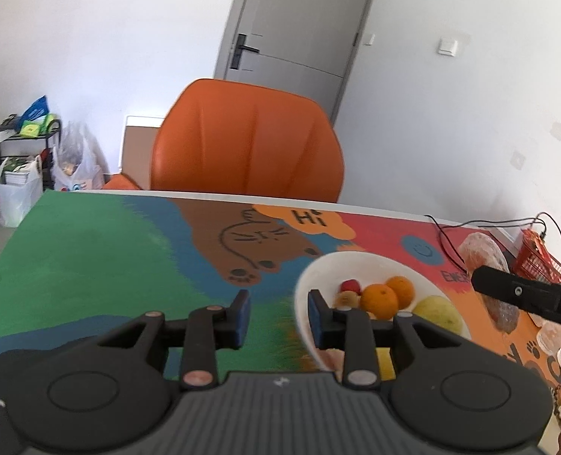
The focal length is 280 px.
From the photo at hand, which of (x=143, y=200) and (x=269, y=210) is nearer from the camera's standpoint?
(x=143, y=200)

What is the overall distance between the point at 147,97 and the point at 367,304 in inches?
67.81

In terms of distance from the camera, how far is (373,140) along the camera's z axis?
4.784 ft

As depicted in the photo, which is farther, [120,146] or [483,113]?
[120,146]

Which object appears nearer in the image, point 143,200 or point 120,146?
point 143,200

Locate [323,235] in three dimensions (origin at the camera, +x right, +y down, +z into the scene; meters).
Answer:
(0.064, 0.011, 0.415)

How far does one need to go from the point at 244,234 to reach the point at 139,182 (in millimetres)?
1491

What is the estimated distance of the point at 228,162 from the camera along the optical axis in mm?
664

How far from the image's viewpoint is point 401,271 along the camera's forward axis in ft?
1.03

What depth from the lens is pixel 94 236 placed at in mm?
279

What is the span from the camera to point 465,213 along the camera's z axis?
0.90 m

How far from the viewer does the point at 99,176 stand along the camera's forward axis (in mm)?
1443

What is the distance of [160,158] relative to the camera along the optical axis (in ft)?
1.79

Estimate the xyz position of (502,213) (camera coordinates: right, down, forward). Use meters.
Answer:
(0.769, -0.051, 0.741)

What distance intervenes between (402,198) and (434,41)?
82.0cm

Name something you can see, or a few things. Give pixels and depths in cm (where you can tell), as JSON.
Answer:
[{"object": "yellow-green pear-like fruit", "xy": [440, 312], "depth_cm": 22.3}, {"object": "small red fruit", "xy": [350, 286], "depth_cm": 27.9}, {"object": "white plate", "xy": [314, 276], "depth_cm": 26.9}, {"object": "colourful table mat", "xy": [96, 250], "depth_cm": 26.2}, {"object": "red basket", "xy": [536, 258]}, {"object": "grey door", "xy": [295, 51], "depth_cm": 152.6}]

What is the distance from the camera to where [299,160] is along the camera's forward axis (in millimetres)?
703

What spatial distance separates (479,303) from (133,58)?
6.169 feet
